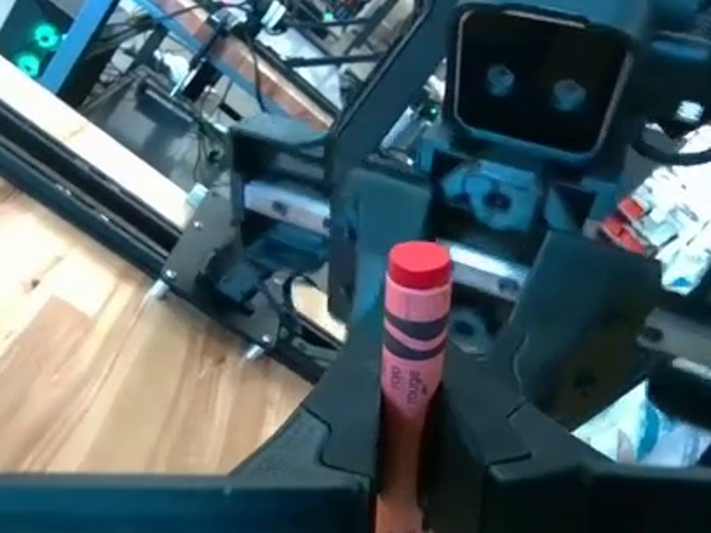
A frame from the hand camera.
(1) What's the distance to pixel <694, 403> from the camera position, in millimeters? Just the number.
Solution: 173
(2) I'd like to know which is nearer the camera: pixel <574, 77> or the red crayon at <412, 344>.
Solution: red crayon at <412, 344>
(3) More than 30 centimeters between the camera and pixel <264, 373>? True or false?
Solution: True
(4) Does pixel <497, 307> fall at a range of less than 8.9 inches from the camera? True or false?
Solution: True
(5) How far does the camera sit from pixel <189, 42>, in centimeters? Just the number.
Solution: 137.4
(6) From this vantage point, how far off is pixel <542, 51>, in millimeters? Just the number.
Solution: 148
